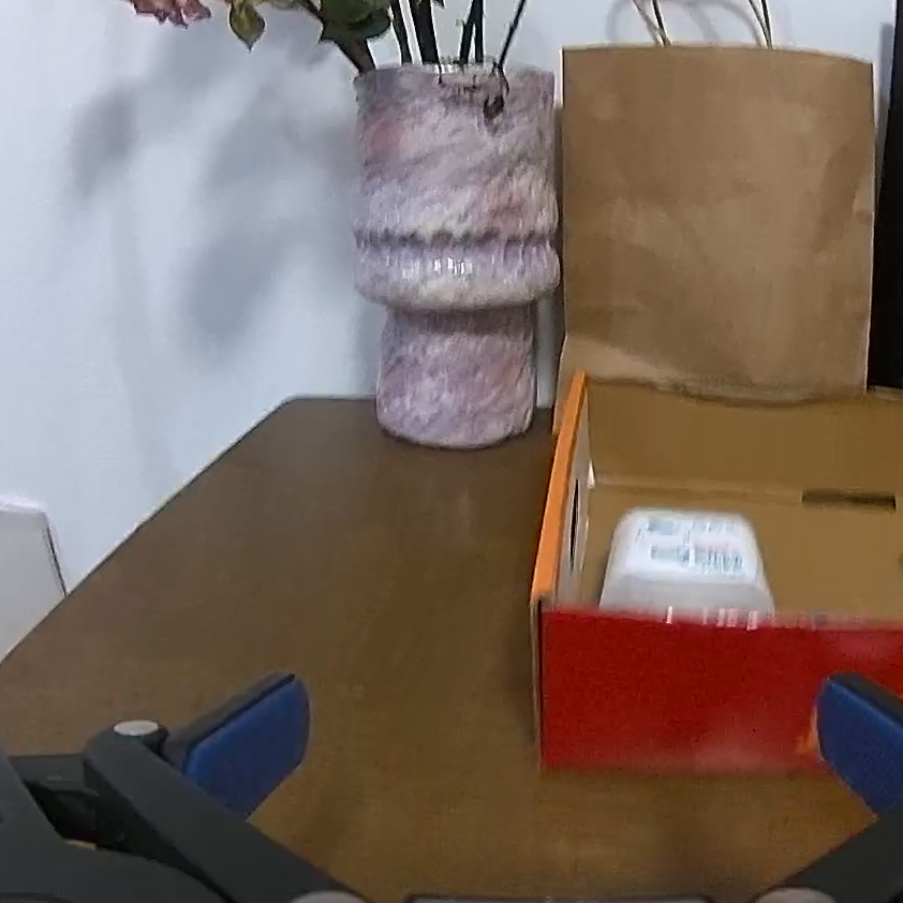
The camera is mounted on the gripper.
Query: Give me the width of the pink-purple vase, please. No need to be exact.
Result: The pink-purple vase: about 5 in.
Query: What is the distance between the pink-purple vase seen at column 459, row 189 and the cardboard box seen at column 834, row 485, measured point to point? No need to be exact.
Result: ~11 in
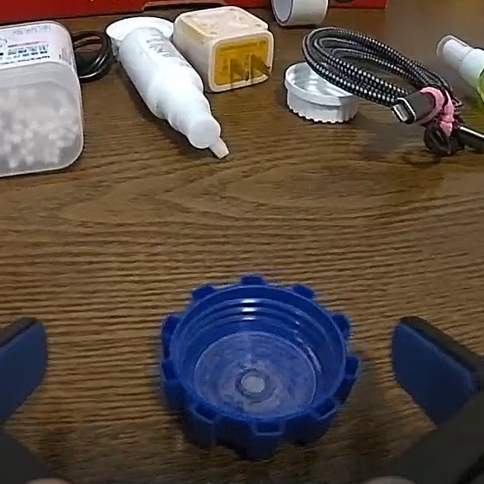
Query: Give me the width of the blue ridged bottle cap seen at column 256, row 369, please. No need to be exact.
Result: The blue ridged bottle cap seen at column 256, row 369: about 2 in.
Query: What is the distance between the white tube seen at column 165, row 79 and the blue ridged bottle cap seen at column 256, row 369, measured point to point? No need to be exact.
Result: ~6 in
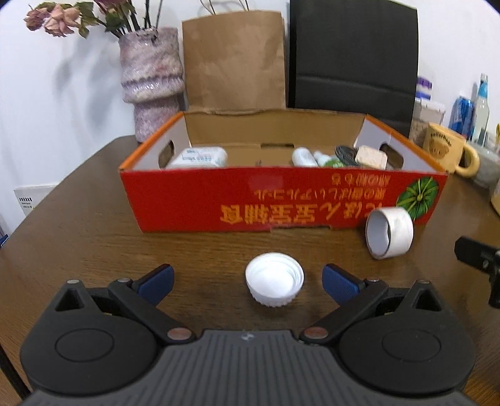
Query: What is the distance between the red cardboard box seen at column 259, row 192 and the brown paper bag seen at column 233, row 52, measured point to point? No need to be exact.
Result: ~14 in
